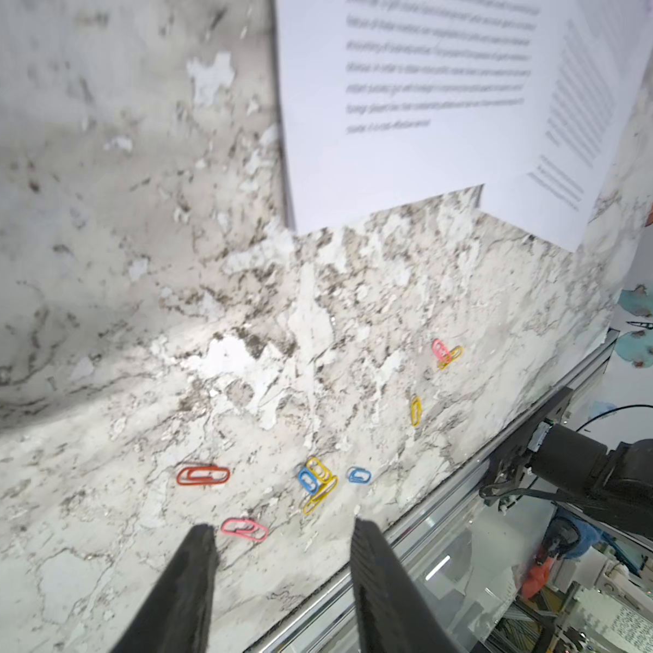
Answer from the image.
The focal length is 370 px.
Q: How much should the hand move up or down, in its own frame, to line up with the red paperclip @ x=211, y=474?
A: 3.4 centimetres down.
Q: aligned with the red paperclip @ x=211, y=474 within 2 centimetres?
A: Nope.
